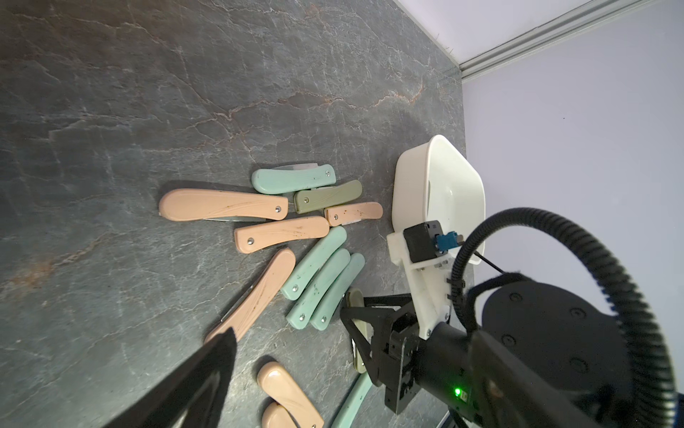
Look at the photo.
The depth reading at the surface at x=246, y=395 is 20.6 centimeters.
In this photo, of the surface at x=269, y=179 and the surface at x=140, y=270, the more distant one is the surface at x=269, y=179.
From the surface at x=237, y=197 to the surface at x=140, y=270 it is 7.9 centimeters.
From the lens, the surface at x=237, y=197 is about 20.1 centimeters away.
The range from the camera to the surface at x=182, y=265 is 18.0 centimeters.
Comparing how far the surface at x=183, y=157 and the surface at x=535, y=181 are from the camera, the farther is the surface at x=535, y=181.
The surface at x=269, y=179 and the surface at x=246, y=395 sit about 17.8 centimeters from each other.
